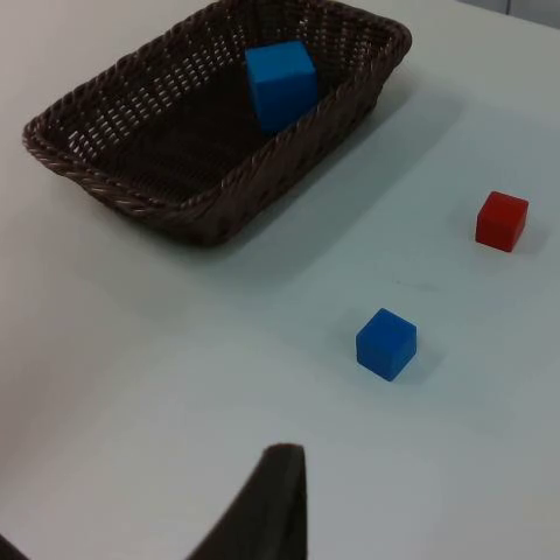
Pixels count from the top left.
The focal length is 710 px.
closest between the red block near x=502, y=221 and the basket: The red block.
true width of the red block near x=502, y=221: 3.5cm.
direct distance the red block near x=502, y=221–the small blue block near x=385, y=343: 14.4cm.
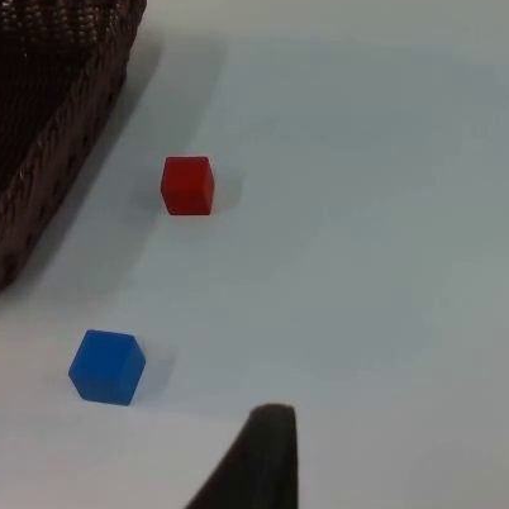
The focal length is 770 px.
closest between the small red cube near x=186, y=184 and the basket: The small red cube.
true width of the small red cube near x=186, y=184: 3.7cm.
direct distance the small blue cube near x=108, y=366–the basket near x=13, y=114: 26.6cm.
